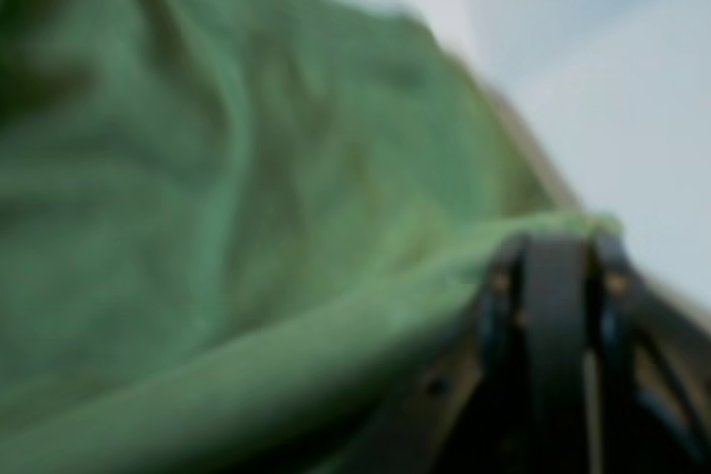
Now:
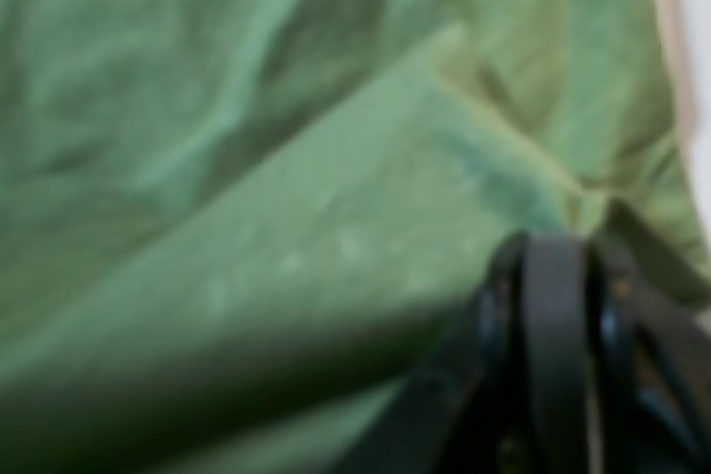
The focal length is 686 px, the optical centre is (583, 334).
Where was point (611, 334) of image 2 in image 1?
on the gripper
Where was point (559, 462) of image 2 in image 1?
on the gripper
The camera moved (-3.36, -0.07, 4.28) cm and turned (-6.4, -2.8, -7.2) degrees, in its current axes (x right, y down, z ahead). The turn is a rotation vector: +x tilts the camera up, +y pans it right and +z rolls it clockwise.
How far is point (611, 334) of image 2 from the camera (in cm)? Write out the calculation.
Same point in image 1: it moves with the camera, so can't triangulate
Estimated depth ≈ 9.5 cm
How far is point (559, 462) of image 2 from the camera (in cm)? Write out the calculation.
Same point in image 1: it moves with the camera, so can't triangulate
Estimated depth ≈ 9.7 cm
